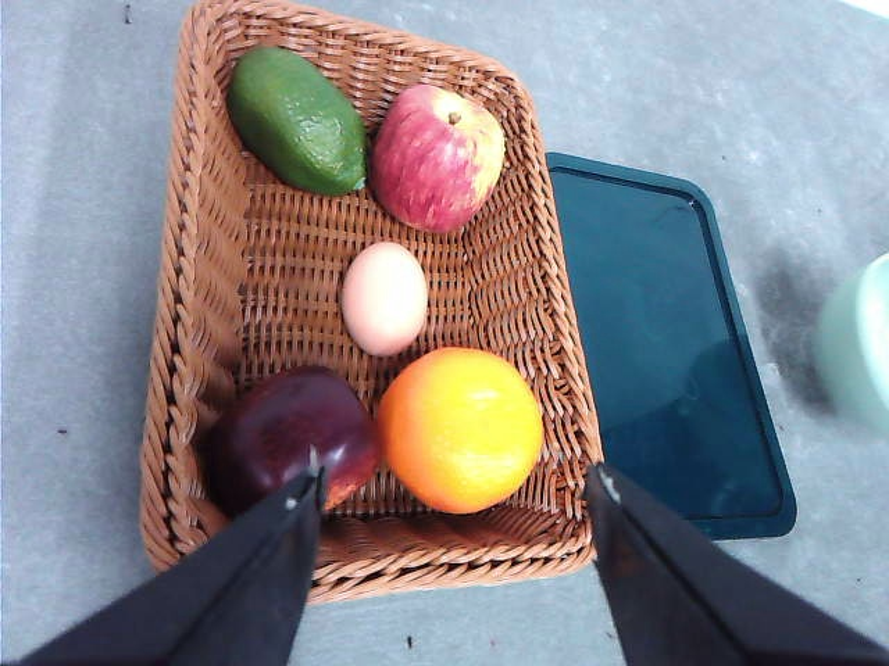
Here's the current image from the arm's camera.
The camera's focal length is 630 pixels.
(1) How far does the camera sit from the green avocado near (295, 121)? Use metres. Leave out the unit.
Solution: 0.315
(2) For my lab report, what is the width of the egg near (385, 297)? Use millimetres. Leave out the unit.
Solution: 42
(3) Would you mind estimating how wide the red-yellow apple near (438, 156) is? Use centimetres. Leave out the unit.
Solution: 6.8
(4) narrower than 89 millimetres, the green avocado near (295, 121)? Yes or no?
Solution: Yes
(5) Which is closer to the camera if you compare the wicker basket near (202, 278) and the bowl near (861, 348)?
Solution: wicker basket
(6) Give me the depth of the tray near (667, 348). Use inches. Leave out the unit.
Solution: 17.1
